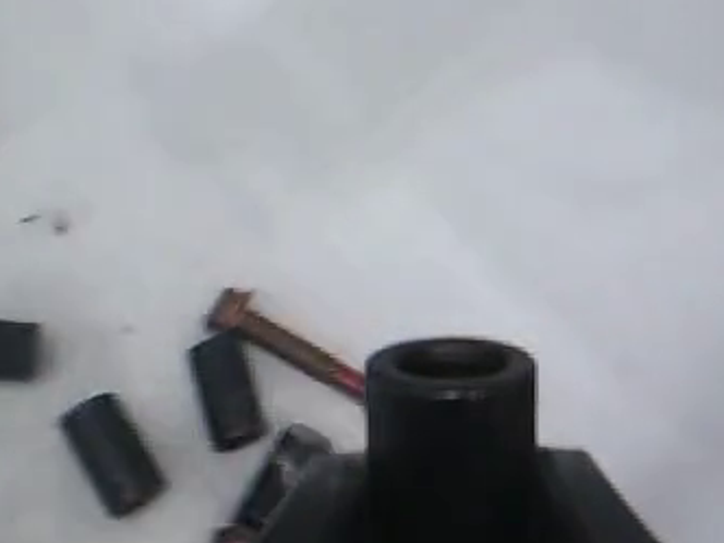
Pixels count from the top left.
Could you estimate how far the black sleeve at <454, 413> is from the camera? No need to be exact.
10 cm.

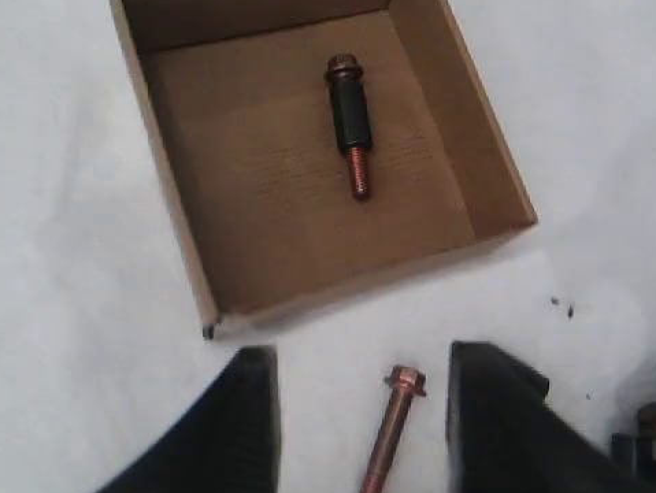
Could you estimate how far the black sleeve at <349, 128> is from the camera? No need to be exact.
33 cm.

